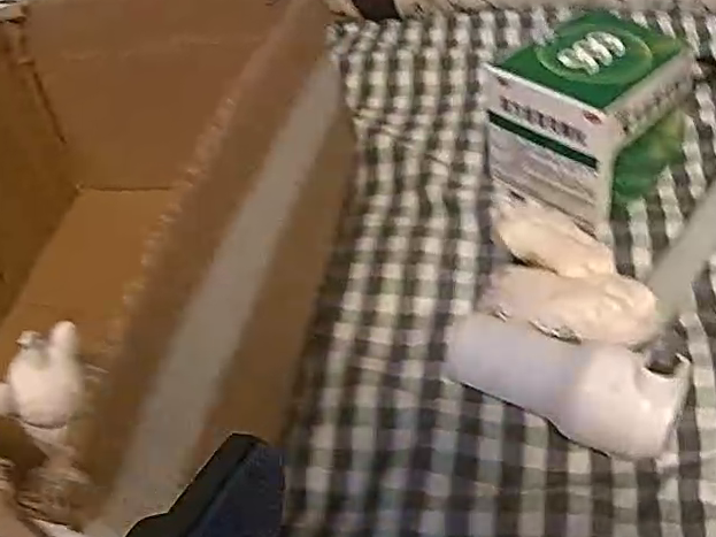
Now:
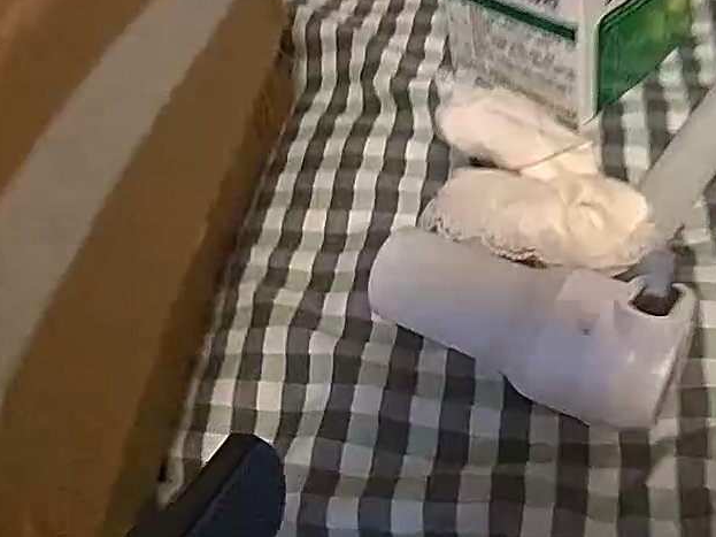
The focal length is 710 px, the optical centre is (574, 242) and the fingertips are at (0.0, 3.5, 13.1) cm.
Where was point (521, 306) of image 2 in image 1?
[565, 372]
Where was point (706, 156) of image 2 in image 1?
[696, 256]
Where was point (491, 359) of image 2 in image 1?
[540, 411]
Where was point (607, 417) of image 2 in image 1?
[628, 451]
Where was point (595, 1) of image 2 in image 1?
[614, 139]
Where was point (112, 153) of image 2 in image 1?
[257, 258]
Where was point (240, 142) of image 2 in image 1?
[330, 242]
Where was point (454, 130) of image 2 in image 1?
[511, 240]
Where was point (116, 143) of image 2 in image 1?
[262, 246]
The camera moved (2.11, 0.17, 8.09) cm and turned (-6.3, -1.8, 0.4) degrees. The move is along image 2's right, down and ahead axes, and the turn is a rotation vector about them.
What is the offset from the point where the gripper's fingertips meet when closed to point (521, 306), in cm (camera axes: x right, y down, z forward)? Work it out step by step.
Same point in image 1: (565, 372)
Lens distortion: small
Corrected for the turn = (565, 372) rotated by (6.3, 1.8, -0.4) degrees = (588, 293)
Parallax in x = 588 - 521 = 67 px
Pixels from centre = 588 - 574 = 14 px
Depth = (focal length * move right - pixels from centre * move ahead) / parallax = (710 * 2.11 - 14 * 8.09) / 67 = (1498.1 - 113.26) / 67 = 1384.84 / 67 = 20.7 cm
Right of the camera = (x - centre x) * depth / focal length = (521 - 574) * 20.7 / 710 = -1.5 cm
Down from the camera = (y - centre y) * depth / focal length = (306 - 242) * 20.7 / 710 = 1.9 cm
Offset = (right, down, depth) - fingertips = (-1.5, 1.9, 20.7) - (0.0, 3.5, 13.1) = (-1.5, -1.6, 7.6) cm
Is that point where the fingertips would close? no
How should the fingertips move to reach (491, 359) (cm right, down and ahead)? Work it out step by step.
Same point in image 1: (540, 411)
Lens distortion: small
Corrected for the turn = (540, 411) rotated by (6.3, 1.8, -0.4) degrees = (564, 330)
Parallax in x = 564 - 491 = 73 px
Pixels from centre = 564 - 574 = -10 px
Depth = (focal length * move right - pixels from centre * move ahead) / parallax = (710 * 2.11 - (-10) * 8.09) / 73 = (1498.1 - (-80.9)) / 73 = 1579 / 73 = 21.6 cm
Right of the camera = (x - centre x) * depth / focal length = (491 - 574) * 21.6 / 710 = -2.5 cm
Down from the camera = (y - centre y) * depth / focal length = (359 - 242) * 21.6 / 710 = 3.6 cm
Offset = (right, down, depth) - fingertips = (-2.5, 3.6, 21.6) - (0.0, 3.5, 13.1) = (-2.5, 0.1, 8.5) cm
Is that point where the fingertips would close? no
